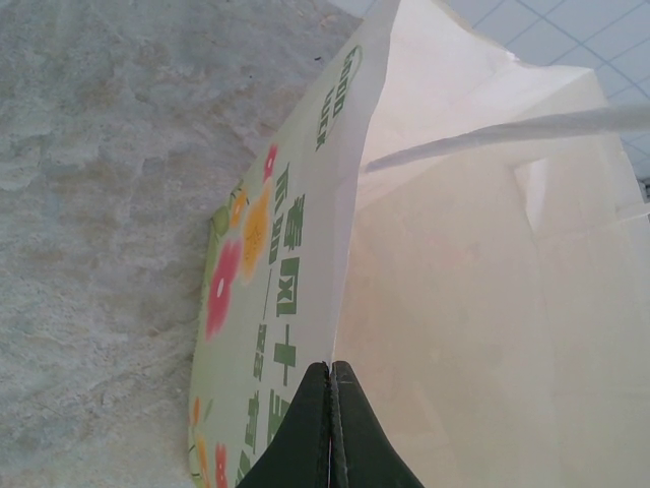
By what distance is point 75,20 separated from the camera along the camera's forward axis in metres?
0.341

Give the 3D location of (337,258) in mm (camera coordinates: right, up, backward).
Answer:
(2, -2, -72)

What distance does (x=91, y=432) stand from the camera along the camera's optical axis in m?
0.275

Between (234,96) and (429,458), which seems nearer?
(429,458)

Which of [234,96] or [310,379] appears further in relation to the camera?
[234,96]

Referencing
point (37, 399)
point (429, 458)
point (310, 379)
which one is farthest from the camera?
point (37, 399)

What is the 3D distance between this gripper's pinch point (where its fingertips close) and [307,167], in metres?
0.052

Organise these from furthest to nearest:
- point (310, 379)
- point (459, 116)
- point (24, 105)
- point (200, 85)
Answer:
point (200, 85) > point (24, 105) > point (459, 116) > point (310, 379)

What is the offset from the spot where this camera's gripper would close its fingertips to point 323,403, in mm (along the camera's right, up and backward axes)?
(-1, 4, 23)

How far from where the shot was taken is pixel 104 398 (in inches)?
11.15

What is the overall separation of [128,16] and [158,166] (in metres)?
0.150

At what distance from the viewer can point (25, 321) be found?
27.3cm

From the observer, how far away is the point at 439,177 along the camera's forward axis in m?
0.221

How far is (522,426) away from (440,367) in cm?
5.2

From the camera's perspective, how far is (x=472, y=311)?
0.226 meters

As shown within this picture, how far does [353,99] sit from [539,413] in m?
0.208

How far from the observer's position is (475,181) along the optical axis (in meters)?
0.223

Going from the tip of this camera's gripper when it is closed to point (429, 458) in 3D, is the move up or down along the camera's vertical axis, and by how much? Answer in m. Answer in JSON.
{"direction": "down", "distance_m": 0.080}

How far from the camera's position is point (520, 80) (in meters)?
0.135

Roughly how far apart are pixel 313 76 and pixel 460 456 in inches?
15.65

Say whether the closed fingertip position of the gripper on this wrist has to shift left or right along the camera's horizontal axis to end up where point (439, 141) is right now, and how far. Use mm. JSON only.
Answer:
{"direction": "right", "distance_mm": 48}

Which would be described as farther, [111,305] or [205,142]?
[205,142]

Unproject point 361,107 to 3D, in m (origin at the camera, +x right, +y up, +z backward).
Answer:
(0.007, 0.027, -0.078)

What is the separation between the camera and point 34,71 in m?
0.316

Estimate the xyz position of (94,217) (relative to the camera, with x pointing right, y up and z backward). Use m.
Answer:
(-0.180, 0.023, -0.310)

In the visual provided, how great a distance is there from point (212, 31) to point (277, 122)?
0.371 feet

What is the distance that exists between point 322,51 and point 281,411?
462 millimetres
